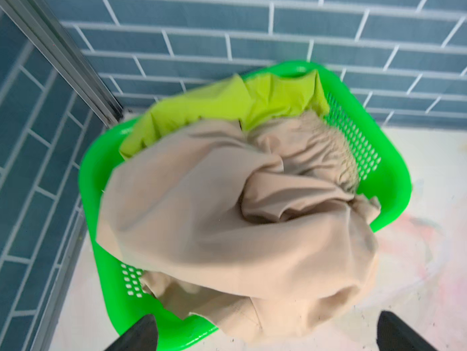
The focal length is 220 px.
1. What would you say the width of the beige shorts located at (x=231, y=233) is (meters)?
The width across the beige shorts located at (x=231, y=233) works out to 0.304 meters.
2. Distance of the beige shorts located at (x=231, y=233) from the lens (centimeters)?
In camera coordinates, the beige shorts located at (x=231, y=233) has a depth of 21.7 centimeters.
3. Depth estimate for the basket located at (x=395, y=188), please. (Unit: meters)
The distance between the lens and the basket located at (x=395, y=188) is 0.287 meters.
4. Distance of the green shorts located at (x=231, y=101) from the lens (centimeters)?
In camera coordinates, the green shorts located at (x=231, y=101) has a depth of 31.3 centimeters.
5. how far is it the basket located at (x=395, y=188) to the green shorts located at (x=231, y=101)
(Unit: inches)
From the basket located at (x=395, y=188) to the green shorts located at (x=231, y=101) it is 9.6 inches.
